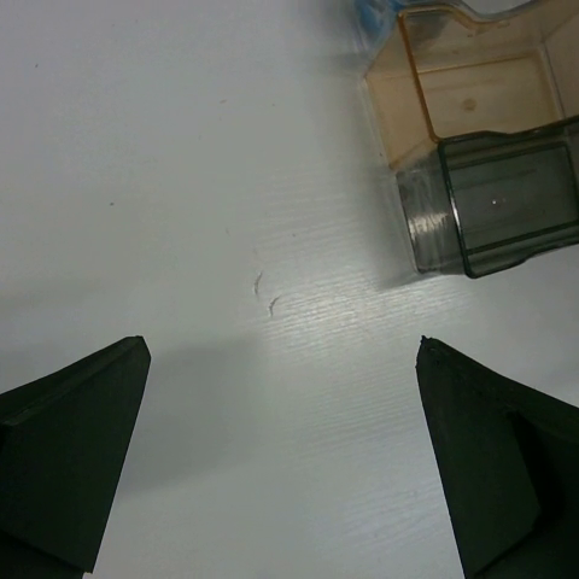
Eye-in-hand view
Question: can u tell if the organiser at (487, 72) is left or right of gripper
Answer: right

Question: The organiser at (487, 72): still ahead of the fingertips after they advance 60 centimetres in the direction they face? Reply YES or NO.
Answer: NO

